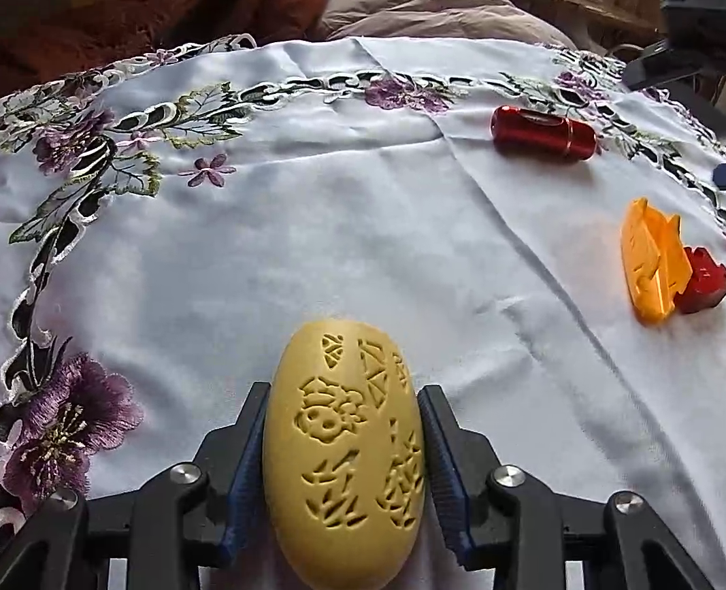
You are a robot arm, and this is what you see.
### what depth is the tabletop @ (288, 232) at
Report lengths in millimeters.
Estimated at 168 mm.

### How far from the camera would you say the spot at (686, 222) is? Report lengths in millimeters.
About 212 mm.

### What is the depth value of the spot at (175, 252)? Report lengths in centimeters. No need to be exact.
Estimated at 15 cm.

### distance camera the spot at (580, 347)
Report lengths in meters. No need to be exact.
Estimated at 0.14 m.

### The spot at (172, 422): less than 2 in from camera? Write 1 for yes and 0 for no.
0

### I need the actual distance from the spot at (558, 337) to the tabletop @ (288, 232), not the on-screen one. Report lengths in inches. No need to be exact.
Around 5 in, point to point.

